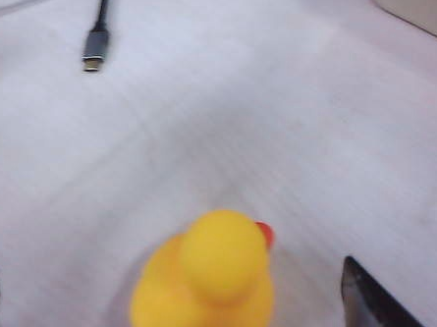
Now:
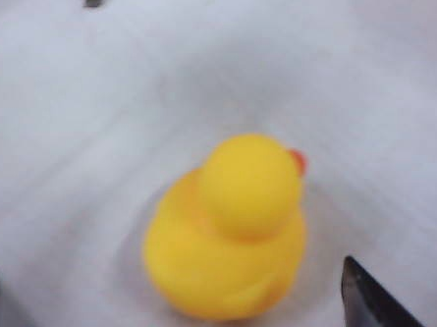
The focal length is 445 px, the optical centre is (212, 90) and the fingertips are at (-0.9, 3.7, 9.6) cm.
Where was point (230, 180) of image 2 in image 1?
[205, 254]
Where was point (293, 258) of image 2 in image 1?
[260, 321]
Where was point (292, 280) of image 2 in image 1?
out of view
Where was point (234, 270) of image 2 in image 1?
out of view
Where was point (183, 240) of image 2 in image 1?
[164, 303]
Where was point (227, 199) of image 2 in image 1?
[202, 271]
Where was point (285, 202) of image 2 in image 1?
[252, 274]
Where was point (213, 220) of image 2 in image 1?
[191, 287]
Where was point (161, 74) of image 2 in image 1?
[150, 138]
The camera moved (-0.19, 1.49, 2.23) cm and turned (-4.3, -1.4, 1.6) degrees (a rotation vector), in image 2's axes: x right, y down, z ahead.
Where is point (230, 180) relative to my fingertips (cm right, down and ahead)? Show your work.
In image 1: (205, 254)
Lens distortion: small
With the camera's turn undone = (205, 254) rotated by (4.3, 1.4, -1.6) degrees = (220, 217)
Disparity in y = 217 - 180 = 37 px
Pixels from centre = 217 - 90 = 127 px
Depth = (focal length * move down - pixels from centre * move ahead) / disparity = (445 * 1.49 - 127 * 2.23) / 37 = (663.05 - 283.21) / 37 = 379.84 / 37 = 10.3 cm
Right of the camera = (x - centre x) * depth / focal length = (230 - 212) * 10.3 / 445 = 0.4 cm
Down from the camera = (y - centre y) * depth / focal length = (180 - 90) * 10.3 / 445 = 2.1 cm
From the fingertips = (right, down, depth) - fingertips = (0.4, 2.1, 10.3) - (-0.9, 3.7, 9.6) = (1.3, -1.6, 0.7) cm
Would closing now pinch that exact spot? maybe
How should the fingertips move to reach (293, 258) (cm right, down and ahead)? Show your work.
In image 1: (260, 321)
Lens distortion: small
With the camera's turn undone = (260, 321) rotated by (4.3, 1.4, -1.6) degrees = (275, 279)
Disparity in y = 279 - 258 = 21 px
Pixels from centre = 279 - 90 = 189 px
Depth = (focal length * move down - pixels from centre * move ahead) / disparity = (445 * 1.49 - 189 * 2.23) / 21 = (663.05 - 421.47) / 21 = 241.58 / 21 = 11.5 cm
Right of the camera = (x - centre x) * depth / focal length = (293 - 212) * 11.5 / 445 = 2.1 cm
Down from the camera = (y - centre y) * depth / focal length = (258 - 90) * 11.5 / 445 = 4.3 cm
From the fingertips = (right, down, depth) - fingertips = (2.1, 4.3, 11.5) - (-0.9, 3.7, 9.6) = (3.0, 0.6, 1.9) cm
Would closing now pinch that exact spot? maybe
